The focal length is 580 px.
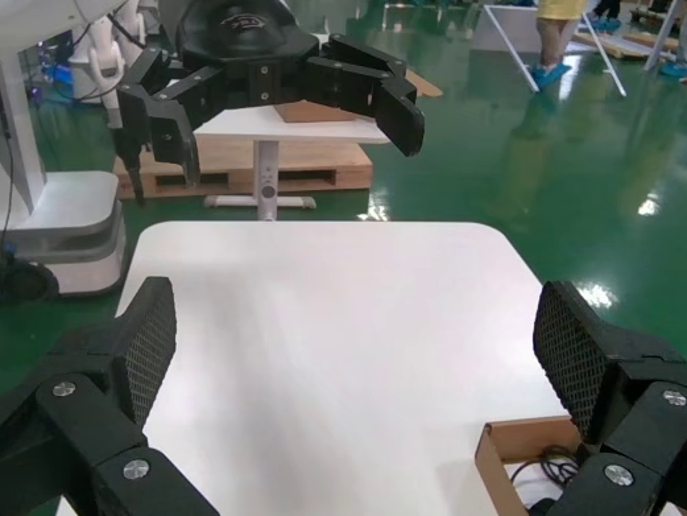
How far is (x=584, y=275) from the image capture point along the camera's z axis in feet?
7.268

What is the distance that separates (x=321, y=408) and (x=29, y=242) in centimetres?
148.8

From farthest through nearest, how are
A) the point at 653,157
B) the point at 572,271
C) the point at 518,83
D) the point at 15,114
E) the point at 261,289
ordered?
the point at 518,83
the point at 653,157
the point at 572,271
the point at 15,114
the point at 261,289

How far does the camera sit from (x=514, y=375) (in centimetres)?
65.5

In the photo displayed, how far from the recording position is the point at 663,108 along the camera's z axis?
389.3cm

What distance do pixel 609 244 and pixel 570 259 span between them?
0.779ft

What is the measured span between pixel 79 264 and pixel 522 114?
2.895 meters

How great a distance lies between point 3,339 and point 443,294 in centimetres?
149.6

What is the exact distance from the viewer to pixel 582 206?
2689 mm

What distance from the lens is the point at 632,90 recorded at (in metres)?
4.223

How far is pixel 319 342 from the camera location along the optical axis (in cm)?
69.4

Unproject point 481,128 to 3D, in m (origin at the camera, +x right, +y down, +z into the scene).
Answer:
(0.826, -0.773, 3.477)

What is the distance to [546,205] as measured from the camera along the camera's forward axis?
269.2 cm

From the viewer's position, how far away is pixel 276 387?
632 mm

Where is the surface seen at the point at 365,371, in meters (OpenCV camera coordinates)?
(0.025, 0.129, 0.656)

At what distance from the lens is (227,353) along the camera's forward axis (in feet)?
2.216

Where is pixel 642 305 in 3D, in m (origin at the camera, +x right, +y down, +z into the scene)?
(1.065, 0.170, 2.075)

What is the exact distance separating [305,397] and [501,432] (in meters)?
0.208

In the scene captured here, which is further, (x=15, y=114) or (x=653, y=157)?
(x=653, y=157)

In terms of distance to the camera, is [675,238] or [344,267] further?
[675,238]

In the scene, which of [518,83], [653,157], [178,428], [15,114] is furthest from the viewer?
[518,83]

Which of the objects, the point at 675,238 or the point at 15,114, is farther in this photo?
the point at 675,238

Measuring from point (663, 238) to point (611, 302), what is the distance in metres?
0.633
